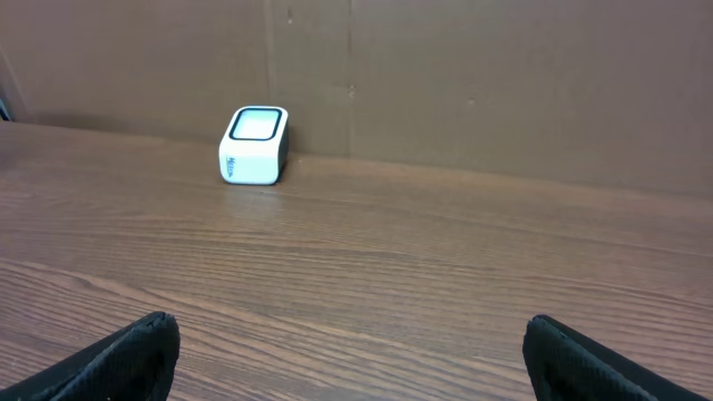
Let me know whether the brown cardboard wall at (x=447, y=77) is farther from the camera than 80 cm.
no
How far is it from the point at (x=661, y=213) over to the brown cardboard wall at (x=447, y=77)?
Best guess: 35 cm.
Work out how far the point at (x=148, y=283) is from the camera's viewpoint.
36 cm or so.
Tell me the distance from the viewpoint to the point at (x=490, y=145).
That's 58 cm.
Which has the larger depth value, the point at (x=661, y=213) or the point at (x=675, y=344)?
It's the point at (x=661, y=213).
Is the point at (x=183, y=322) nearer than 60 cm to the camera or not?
yes
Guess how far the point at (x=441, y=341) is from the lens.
31 cm, roughly.
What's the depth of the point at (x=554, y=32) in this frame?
The depth is 49 cm.
